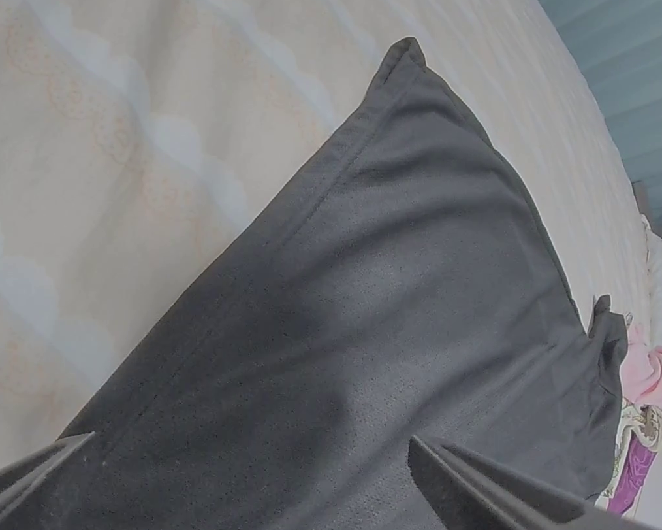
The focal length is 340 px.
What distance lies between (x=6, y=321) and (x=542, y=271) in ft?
1.19

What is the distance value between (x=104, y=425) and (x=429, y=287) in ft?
0.54

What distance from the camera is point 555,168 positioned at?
0.39 meters

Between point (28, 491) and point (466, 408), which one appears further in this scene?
point (466, 408)

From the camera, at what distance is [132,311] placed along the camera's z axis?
0.10 meters

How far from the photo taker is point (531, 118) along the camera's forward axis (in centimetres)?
36.6

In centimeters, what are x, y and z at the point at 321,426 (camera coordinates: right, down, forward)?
(-0.2, 6.6, 13.2)

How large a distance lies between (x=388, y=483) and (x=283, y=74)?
0.20 meters

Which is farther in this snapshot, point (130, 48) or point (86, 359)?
point (130, 48)

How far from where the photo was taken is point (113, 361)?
9.1cm

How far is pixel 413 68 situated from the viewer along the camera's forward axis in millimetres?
214

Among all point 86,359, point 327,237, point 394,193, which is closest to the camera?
point 86,359

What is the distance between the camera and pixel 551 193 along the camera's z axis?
0.36 m

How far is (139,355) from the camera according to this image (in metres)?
0.10

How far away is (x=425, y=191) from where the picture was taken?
0.643 feet

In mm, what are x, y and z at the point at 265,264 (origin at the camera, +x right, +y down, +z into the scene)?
(-25, 0, 129)

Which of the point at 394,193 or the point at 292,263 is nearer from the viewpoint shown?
the point at 292,263

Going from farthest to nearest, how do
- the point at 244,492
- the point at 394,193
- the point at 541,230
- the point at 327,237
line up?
the point at 541,230, the point at 394,193, the point at 327,237, the point at 244,492

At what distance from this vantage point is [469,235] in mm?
218

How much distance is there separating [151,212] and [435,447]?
115mm

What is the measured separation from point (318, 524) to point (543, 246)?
28.8cm

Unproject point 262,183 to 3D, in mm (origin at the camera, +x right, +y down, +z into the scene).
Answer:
(-27, -34, 135)

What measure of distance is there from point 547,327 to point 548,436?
0.10 m
